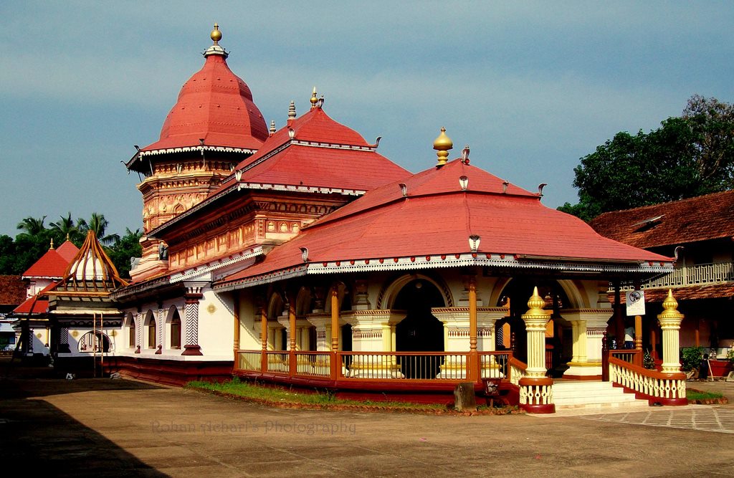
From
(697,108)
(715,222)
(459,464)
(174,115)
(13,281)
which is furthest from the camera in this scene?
(13,281)

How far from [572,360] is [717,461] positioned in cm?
928

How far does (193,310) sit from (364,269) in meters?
8.27

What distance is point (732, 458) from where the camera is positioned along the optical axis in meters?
11.2

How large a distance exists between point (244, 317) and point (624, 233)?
2018cm

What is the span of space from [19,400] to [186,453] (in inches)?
413

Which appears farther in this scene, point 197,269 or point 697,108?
point 697,108

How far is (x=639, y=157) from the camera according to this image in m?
51.0

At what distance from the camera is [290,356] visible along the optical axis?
2108cm

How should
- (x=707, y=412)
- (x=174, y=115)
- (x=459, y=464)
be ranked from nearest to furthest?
(x=459, y=464)
(x=707, y=412)
(x=174, y=115)

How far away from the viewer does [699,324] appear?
32.8 meters

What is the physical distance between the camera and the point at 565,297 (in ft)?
66.7

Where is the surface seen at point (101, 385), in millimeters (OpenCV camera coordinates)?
(-8041, 4428, 27422)

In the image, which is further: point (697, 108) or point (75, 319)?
point (697, 108)

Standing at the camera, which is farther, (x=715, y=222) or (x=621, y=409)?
(x=715, y=222)

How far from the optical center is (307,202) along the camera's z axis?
1032 inches

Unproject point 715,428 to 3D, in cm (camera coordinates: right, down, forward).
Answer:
(543, 296, 1413)

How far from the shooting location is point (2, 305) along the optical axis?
6925cm

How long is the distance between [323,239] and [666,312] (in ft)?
27.8

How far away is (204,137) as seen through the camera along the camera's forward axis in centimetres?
3944

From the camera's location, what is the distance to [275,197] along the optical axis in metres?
25.7

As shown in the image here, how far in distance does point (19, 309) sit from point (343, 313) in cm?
3853

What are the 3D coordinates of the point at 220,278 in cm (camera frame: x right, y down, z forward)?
(-414, 111, 2555)
